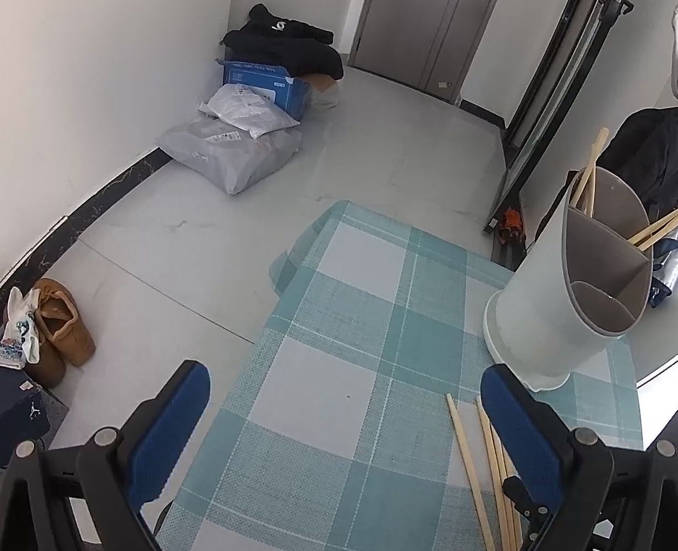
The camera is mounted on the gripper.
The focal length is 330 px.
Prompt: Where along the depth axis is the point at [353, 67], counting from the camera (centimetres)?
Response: About 216.2cm

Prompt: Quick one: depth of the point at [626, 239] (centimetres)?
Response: About 21.0cm

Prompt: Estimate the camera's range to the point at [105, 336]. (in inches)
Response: About 23.4in

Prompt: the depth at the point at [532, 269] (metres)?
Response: About 0.229m

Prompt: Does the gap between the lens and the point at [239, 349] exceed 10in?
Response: Yes

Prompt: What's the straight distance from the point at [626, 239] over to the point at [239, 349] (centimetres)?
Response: About 67.5cm

